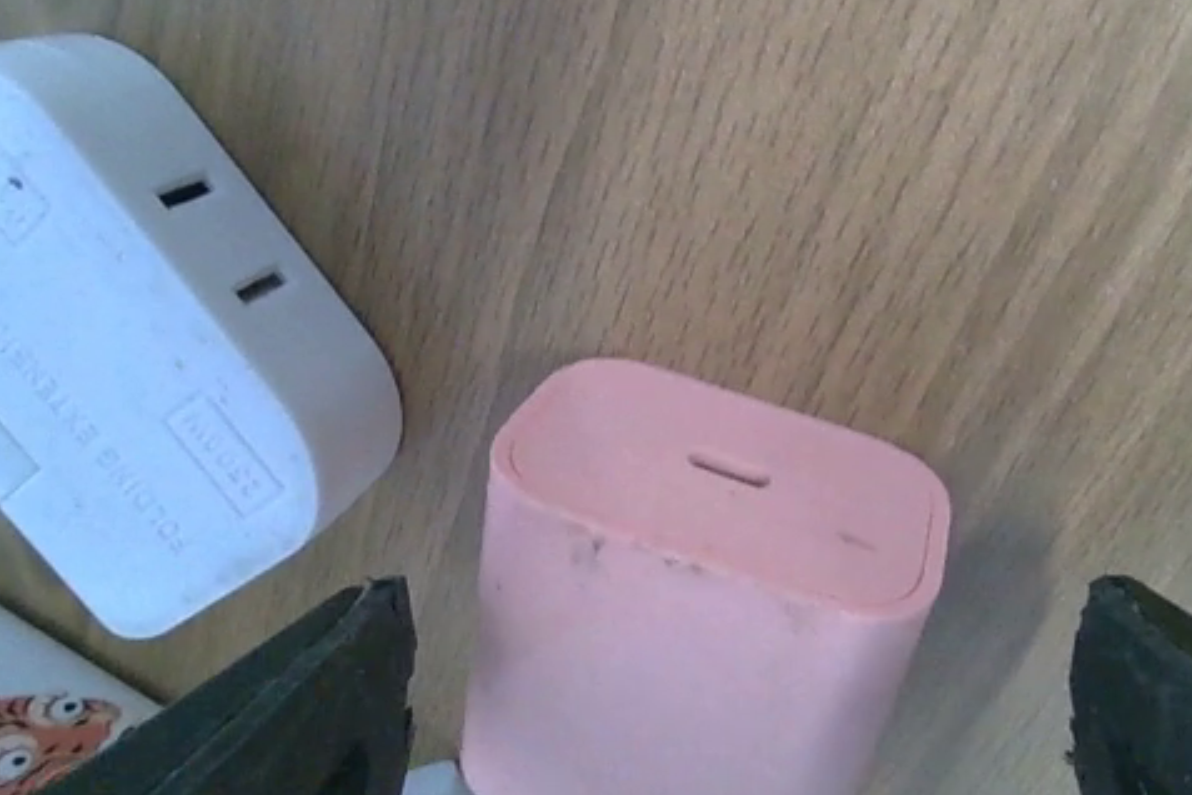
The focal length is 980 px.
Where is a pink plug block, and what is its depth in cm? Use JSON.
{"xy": [710, 593], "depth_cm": 8.3}
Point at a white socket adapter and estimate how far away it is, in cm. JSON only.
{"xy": [136, 331], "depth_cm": 10.4}
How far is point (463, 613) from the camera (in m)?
0.131
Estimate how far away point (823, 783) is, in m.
0.089
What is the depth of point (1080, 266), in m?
0.091
